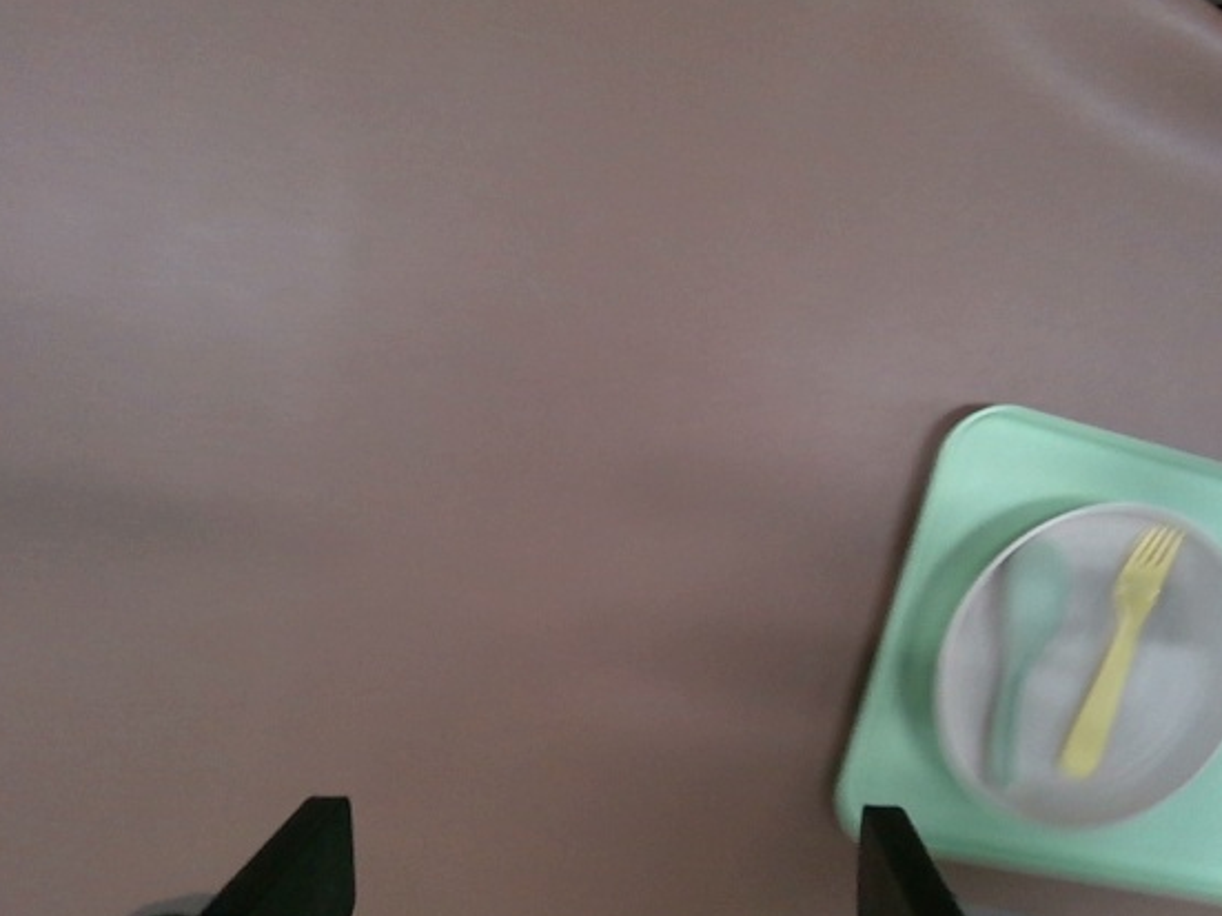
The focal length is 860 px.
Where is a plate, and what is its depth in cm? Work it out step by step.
Position in the image: (1187, 653)
Endpoints: (1005, 808), (1186, 524)
Span in the image = sqrt((1186 - 1005)^2 + (808 - 524)^2) = 337 px
True span: about 19.8 cm
Distance from the camera = focal length * true span / span in the image = 860 * 19.8 / 337 = 50.5 cm
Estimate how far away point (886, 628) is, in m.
0.493
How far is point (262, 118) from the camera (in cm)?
40.5
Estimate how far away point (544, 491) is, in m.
0.455
